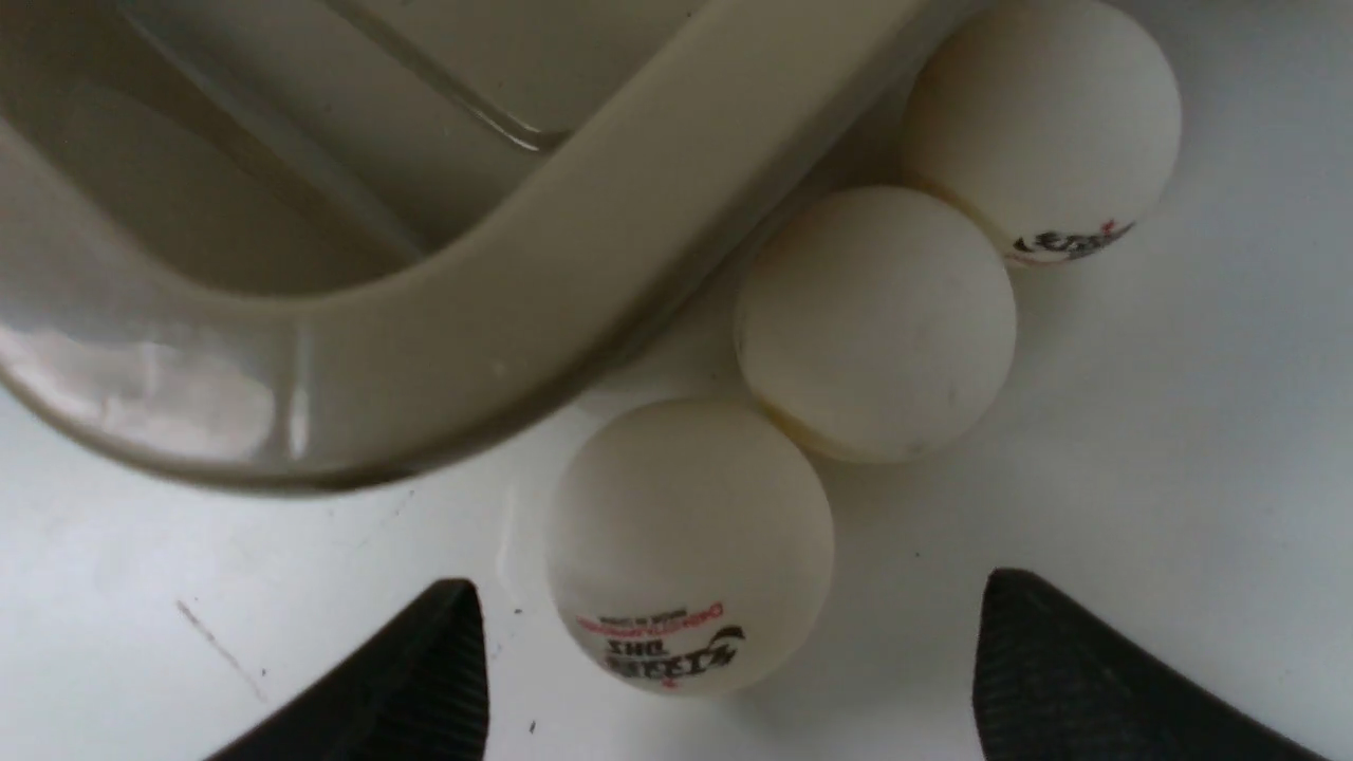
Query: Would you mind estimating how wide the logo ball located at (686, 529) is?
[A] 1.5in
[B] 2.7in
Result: A
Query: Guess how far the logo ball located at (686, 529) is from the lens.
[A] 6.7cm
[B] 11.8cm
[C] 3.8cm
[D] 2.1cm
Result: B
